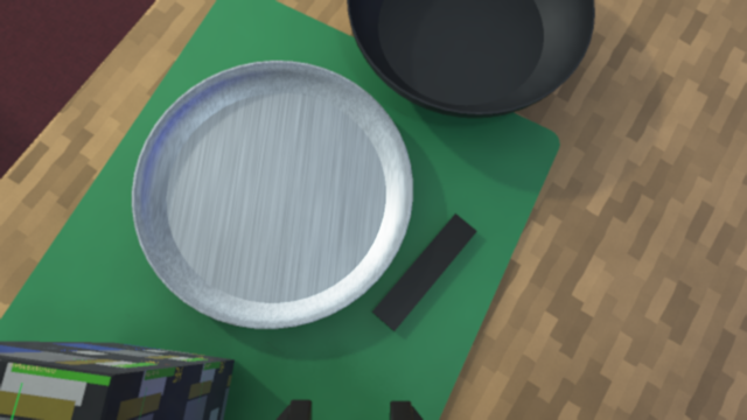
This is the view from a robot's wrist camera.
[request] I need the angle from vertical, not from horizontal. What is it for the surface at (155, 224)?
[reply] 57 degrees
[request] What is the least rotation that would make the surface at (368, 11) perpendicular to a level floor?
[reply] 44 degrees
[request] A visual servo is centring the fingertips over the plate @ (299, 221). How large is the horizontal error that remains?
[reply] 12 cm
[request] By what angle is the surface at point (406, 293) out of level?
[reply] 0 degrees
